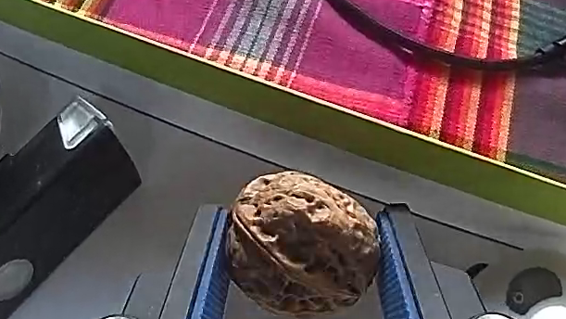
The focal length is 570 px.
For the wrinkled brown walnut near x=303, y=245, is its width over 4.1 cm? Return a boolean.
False
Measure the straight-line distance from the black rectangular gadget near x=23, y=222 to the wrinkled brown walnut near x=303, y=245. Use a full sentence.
The vector from the black rectangular gadget near x=23, y=222 to the wrinkled brown walnut near x=303, y=245 has a length of 6.1 cm.
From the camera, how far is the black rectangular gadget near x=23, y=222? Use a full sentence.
The black rectangular gadget near x=23, y=222 has a depth from the camera of 11.1 cm.
